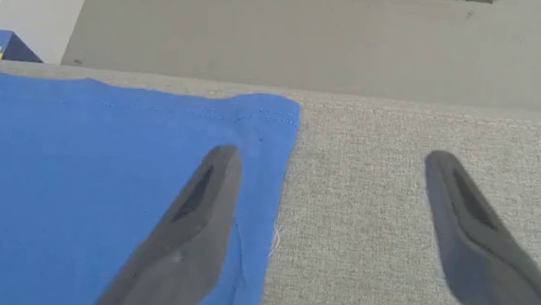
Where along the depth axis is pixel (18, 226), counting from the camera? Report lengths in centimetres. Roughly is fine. 25 cm or so.
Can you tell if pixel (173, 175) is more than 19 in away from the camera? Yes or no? No.
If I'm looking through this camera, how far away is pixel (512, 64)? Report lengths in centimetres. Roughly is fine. 65 cm.
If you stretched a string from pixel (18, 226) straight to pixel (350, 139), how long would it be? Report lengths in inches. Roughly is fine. Around 7 in, point to point.
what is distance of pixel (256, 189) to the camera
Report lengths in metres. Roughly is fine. I'd say 0.25 m.
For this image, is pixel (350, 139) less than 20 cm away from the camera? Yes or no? No.
